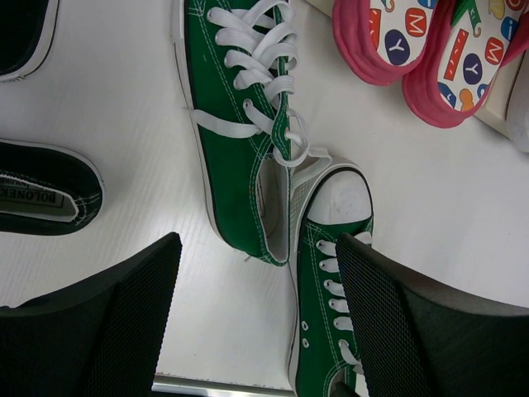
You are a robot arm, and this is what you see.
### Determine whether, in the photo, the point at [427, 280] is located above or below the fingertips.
In the photo, the point at [427, 280] is below the fingertips.

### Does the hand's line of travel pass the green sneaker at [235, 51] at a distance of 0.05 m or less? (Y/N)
Y

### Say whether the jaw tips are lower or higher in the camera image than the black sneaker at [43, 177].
The jaw tips are lower in the camera image.

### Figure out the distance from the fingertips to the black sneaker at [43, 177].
Distance from the fingertips to the black sneaker at [43, 177]: 0.143 m.

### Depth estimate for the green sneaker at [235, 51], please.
Along the camera's viewing axis, the green sneaker at [235, 51] is 0.220 m out.

